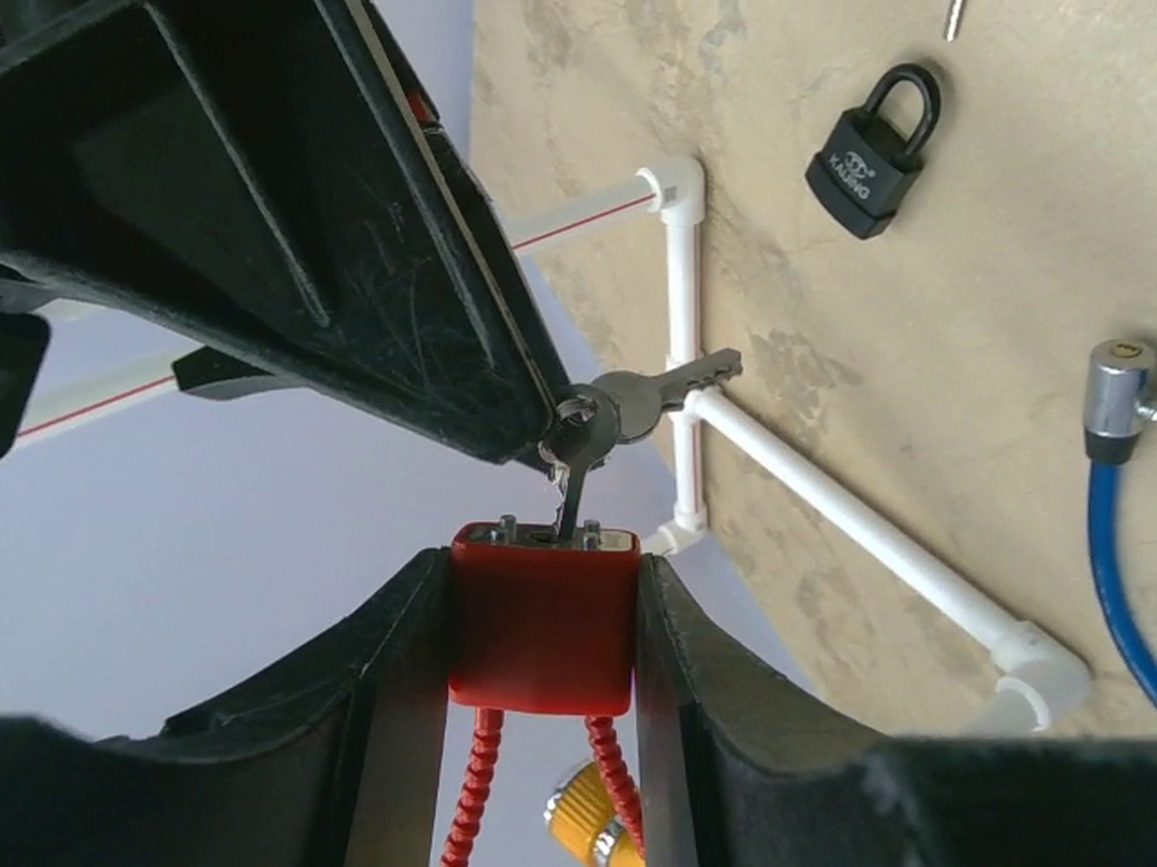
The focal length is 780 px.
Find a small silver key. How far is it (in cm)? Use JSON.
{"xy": [577, 447], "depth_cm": 13.6}
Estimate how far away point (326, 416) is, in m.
0.85
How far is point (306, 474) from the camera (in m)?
0.82
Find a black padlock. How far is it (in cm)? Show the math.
Location: (865, 167)
Opposite edges: (833, 217), (930, 73)
Size in pixels = √((930 − 833)² + (217 − 73)²) = 174 px
True size ≈ 8.6 cm
Distance from the camera = focal length × true size / size in pixels = 780 × 8.6 / 174 = 38.6 cm
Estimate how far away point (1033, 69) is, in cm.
34.3
